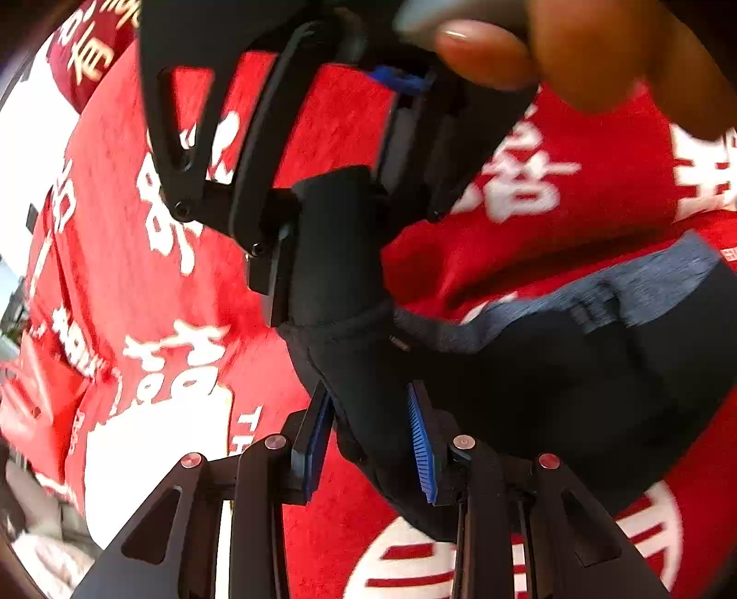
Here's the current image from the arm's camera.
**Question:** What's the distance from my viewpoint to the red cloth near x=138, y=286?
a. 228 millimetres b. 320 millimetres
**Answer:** b

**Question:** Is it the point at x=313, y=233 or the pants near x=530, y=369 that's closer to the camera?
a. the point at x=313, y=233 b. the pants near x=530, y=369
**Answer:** a

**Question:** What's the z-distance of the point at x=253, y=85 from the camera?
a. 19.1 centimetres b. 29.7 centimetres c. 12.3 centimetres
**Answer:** a

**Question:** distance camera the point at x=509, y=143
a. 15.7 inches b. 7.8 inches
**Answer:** b

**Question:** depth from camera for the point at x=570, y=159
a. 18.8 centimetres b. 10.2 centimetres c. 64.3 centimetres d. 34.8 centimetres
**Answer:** a

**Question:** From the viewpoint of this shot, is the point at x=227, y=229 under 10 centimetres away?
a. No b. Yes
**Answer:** b

